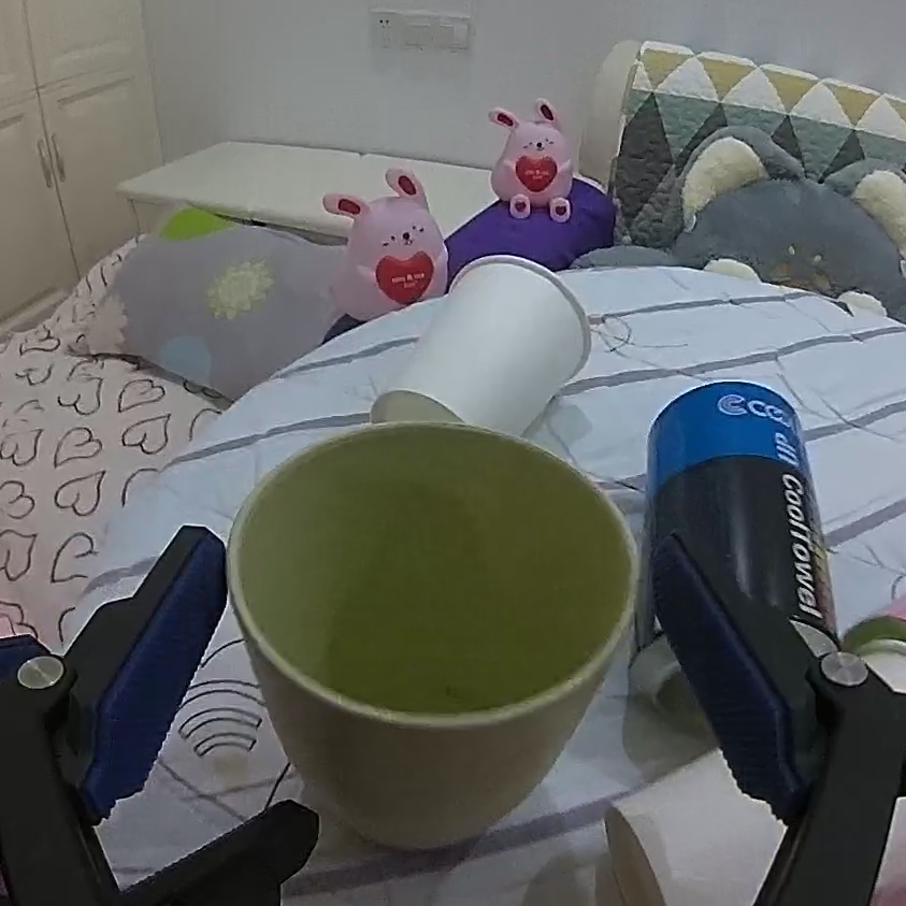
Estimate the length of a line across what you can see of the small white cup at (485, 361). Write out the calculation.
True size ~ 6.0 cm
Edge pixels: (429, 324), (547, 402)
Size in the image = sqrt((547 - 429)**2 + (402 - 324)**2) = 141 px
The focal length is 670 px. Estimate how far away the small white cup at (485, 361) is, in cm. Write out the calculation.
Depth = focal length * true size / size in the image = 670 * 6.0 / 141 = 28.5 cm
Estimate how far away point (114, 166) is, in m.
1.749
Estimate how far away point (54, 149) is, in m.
1.555
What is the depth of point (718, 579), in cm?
9.6
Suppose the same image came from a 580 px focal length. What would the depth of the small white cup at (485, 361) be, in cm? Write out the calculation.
Depth = focal length * true size / size in the image = 580 * 6.0 / 141 = 24.7 cm
